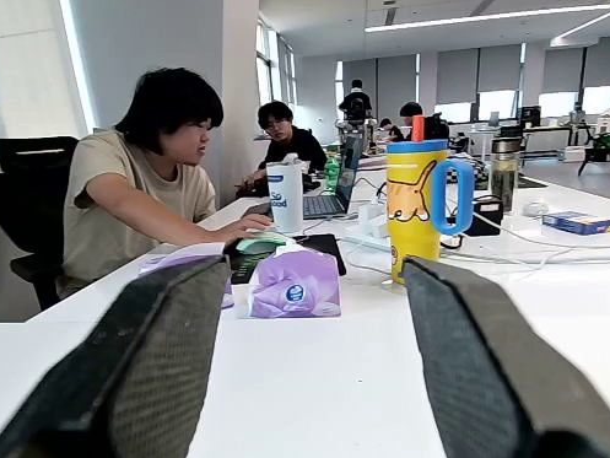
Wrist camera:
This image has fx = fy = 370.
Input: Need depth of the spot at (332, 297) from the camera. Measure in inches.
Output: 18.5 inches
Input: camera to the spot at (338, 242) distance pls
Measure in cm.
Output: 80.7 centimetres
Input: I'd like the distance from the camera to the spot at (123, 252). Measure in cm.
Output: 93.0 centimetres
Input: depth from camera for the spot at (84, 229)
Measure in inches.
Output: 36.1 inches
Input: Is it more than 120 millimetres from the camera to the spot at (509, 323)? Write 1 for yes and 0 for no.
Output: 0
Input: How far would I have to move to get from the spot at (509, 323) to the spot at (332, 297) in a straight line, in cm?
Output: 41.3 centimetres
